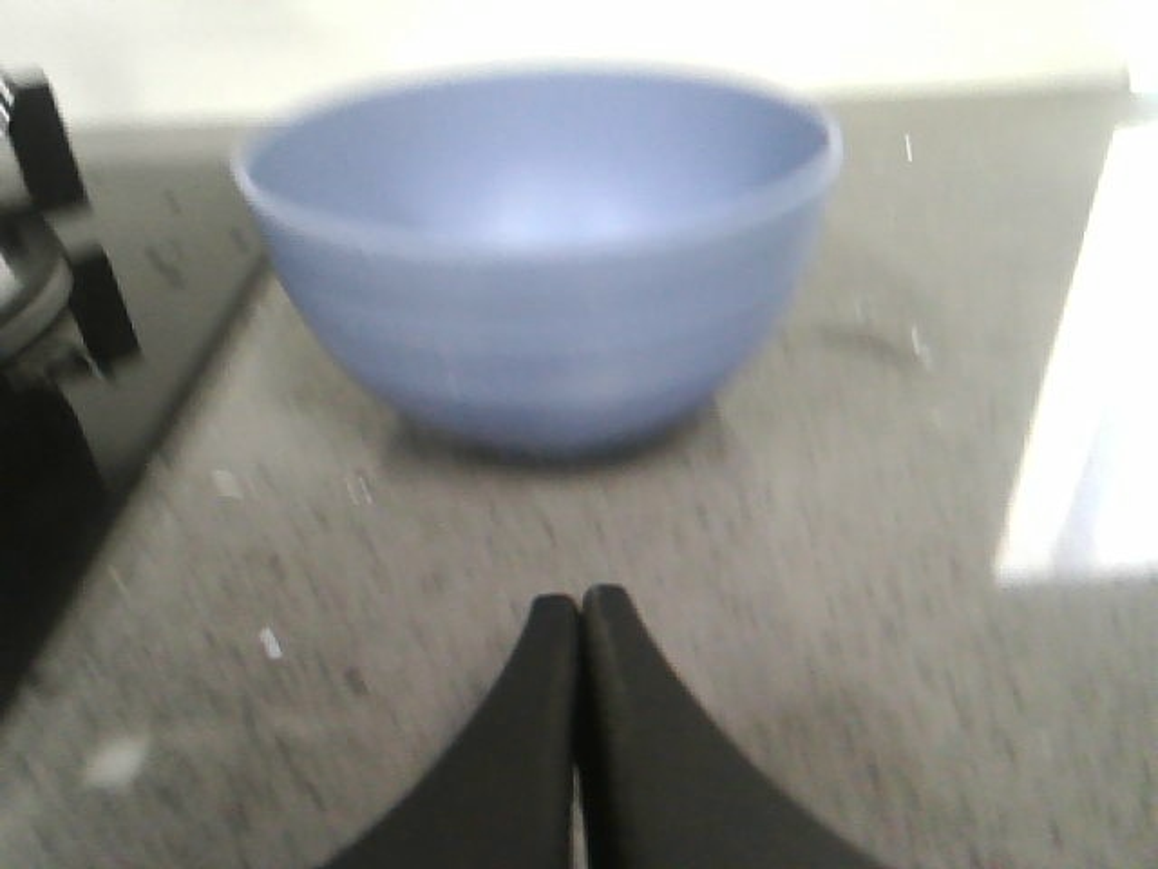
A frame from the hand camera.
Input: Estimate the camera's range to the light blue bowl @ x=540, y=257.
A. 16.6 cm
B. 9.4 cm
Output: A.
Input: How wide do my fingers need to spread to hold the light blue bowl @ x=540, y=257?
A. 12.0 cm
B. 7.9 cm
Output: A.
